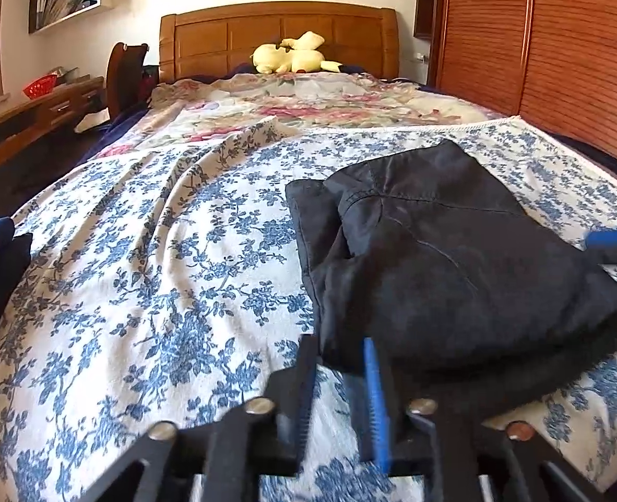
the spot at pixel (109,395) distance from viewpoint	180 millimeters
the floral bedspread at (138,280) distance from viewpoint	308 millimeters
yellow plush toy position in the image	(289,56)
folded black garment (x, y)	(451,259)
